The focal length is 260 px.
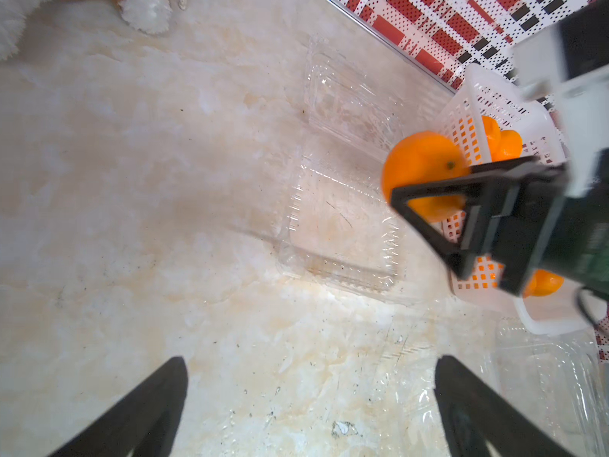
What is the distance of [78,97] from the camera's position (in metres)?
0.224

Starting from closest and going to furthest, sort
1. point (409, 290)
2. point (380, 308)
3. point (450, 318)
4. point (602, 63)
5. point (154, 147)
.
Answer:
point (602, 63)
point (154, 147)
point (380, 308)
point (409, 290)
point (450, 318)

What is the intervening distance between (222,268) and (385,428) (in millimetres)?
244

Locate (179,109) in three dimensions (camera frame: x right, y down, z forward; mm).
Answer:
(-126, -113, 261)

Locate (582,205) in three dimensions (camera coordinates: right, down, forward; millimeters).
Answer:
(149, -12, 134)

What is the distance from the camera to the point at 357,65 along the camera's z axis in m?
0.406

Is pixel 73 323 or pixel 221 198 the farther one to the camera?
pixel 221 198

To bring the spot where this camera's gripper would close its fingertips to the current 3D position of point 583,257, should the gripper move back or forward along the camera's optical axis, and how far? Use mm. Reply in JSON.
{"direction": "forward", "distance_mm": 39}

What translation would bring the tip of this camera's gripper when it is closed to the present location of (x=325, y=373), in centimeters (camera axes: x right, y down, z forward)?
(2.0, 9.2, 17.3)

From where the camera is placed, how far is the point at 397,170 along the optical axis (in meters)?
0.212

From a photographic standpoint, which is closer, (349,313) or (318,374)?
(318,374)

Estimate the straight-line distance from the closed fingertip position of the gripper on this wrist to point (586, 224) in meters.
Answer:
0.162

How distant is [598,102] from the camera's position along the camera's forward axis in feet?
0.406

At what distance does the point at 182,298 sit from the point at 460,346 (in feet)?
1.225

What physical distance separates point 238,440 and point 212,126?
27.8 centimetres

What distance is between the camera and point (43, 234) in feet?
0.642

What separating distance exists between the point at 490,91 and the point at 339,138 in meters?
0.281

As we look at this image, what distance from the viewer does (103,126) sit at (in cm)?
22.8

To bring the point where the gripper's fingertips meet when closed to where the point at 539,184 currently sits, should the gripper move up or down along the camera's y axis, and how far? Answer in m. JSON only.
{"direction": "up", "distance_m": 0.072}

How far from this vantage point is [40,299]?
0.615ft

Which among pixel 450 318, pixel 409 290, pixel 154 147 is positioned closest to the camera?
pixel 154 147

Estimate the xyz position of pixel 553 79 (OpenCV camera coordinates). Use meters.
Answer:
(0.130, -0.073, 0.130)

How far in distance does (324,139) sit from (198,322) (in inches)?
9.83

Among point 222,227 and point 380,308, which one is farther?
point 380,308

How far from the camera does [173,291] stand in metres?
0.225

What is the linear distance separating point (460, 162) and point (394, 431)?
0.279m

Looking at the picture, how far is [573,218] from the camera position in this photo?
13.6cm
